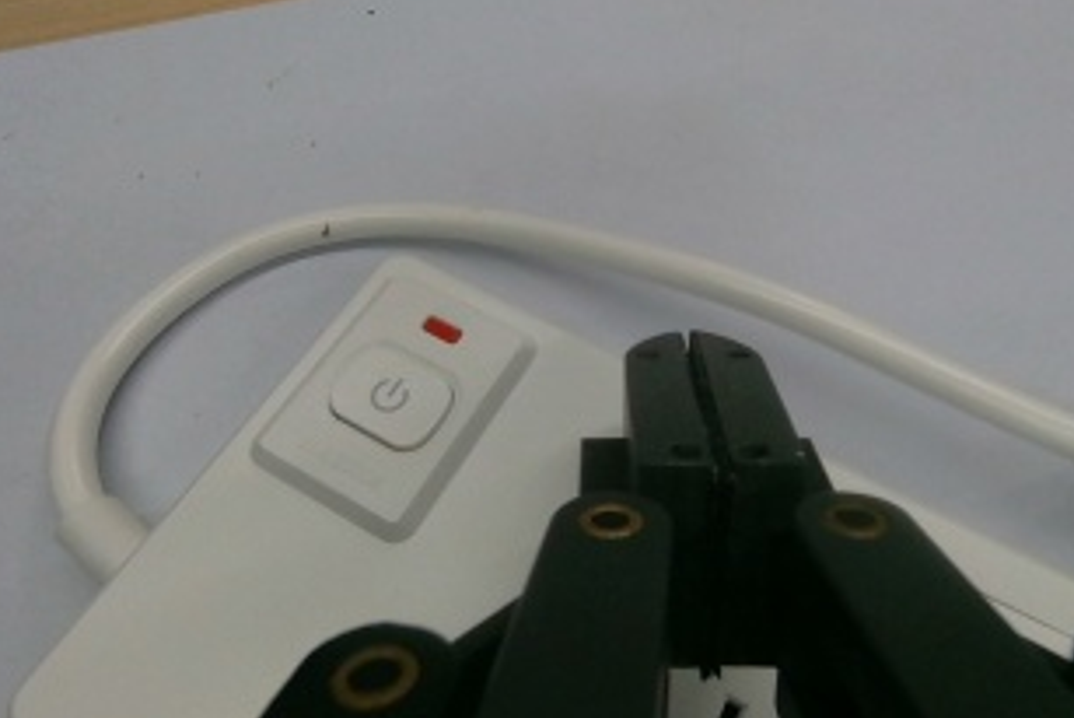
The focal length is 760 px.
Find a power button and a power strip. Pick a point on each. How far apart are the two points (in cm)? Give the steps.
Power button: at (390, 394), depth ≈ 11.7 cm
Power strip: at (365, 513), depth ≈ 10.9 cm
Gap in the image plane ≈ 1.7 cm
Depth gap = 11.7 - 10.9 = 0.8 cm
Straight-line distance = √(gap in the image plane² + depth gap²) = √(1.7² + 0.8²) = 1.9 cm
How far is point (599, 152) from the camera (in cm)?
18.0
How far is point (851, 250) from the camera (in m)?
0.168
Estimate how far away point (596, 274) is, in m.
0.163
